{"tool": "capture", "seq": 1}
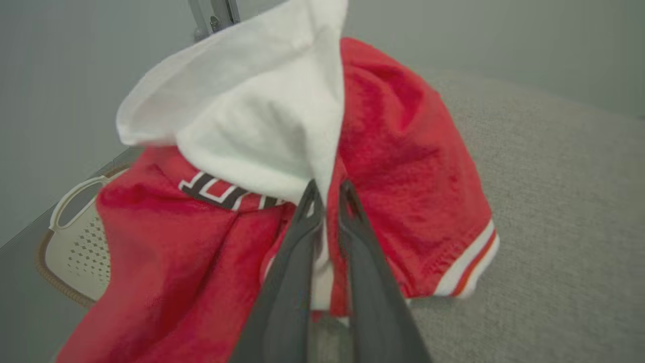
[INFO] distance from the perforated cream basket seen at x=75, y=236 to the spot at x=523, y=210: 639 mm
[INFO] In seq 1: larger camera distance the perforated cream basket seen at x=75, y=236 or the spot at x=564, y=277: The perforated cream basket seen at x=75, y=236
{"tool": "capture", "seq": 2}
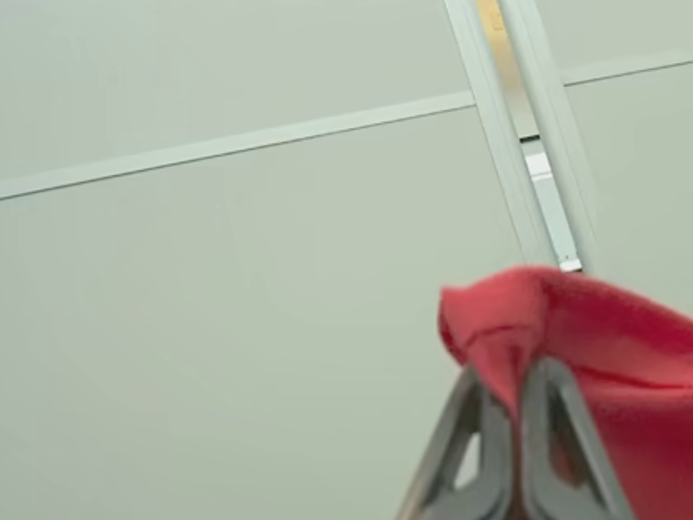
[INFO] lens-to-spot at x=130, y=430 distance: 723 mm
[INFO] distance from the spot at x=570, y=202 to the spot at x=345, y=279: 233 mm
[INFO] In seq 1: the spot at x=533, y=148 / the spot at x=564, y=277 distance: 97 mm
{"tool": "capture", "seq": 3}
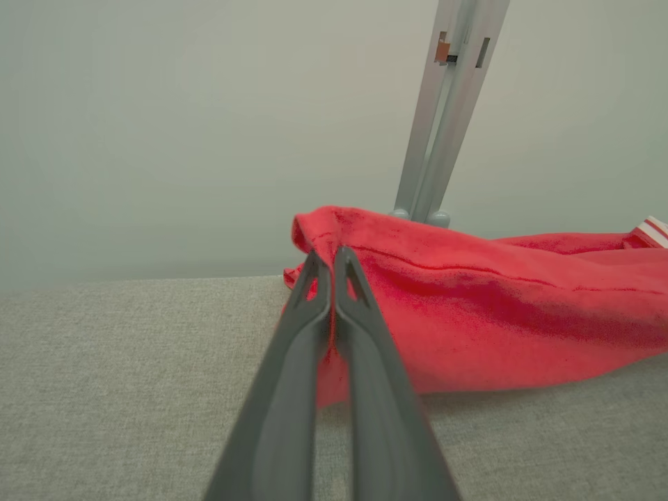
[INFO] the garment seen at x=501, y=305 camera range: 150 mm
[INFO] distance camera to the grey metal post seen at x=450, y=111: 451 mm
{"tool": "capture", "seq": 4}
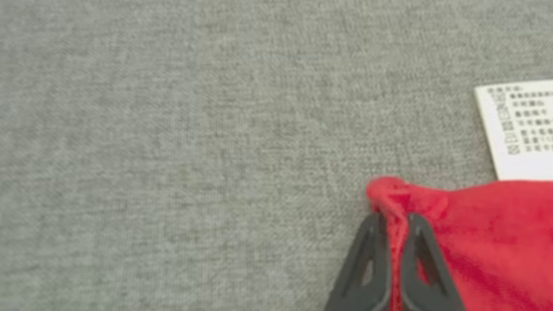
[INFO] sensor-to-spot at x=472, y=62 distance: 116 mm
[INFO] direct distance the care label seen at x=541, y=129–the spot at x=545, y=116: 5 mm
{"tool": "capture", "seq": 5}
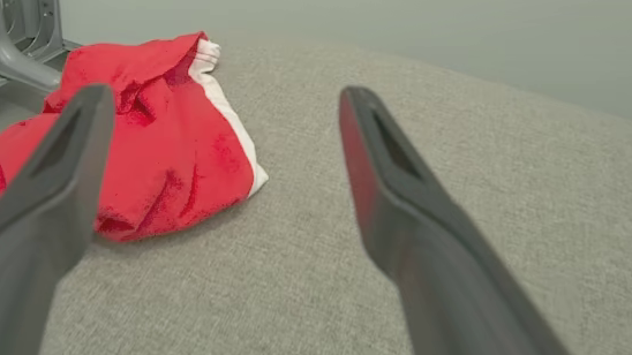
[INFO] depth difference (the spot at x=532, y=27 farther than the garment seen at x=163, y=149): 437 mm
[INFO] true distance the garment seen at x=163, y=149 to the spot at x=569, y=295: 203 mm
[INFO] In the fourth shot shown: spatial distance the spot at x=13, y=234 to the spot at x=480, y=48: 116 mm
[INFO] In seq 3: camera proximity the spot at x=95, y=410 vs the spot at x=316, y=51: The spot at x=95, y=410
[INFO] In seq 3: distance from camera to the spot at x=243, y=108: 423 mm
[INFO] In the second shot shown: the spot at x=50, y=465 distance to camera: 716 mm
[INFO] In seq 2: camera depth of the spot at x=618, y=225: 770 mm
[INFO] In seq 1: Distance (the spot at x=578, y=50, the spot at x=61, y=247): 950 mm
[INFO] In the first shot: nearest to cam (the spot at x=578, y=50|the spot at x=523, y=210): The spot at x=523, y=210
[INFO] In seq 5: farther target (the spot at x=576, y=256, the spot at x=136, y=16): The spot at x=136, y=16
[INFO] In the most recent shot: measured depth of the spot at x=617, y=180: 377 mm
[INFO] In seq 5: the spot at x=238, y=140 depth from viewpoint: 336 mm
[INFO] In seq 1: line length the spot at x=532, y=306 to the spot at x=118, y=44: 726 mm
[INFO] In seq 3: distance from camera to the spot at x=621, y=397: 224 mm
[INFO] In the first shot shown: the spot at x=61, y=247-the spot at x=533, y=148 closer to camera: The spot at x=533, y=148
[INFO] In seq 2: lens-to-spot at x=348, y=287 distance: 764 mm
